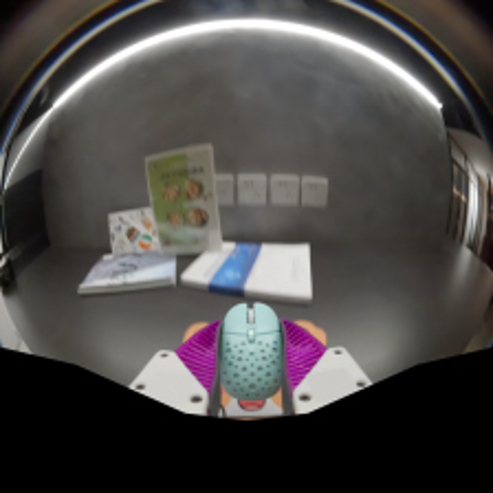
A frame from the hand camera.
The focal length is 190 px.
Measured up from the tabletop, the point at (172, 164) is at 11.3 inches.
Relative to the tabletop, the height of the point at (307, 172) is 10.1 inches.
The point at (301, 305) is 0.0 inches above the tabletop.
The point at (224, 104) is 19.1 inches above the tabletop.
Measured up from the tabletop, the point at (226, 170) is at 10.1 inches.
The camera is 10.1 inches above the tabletop.
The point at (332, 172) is 10.4 inches above the tabletop.
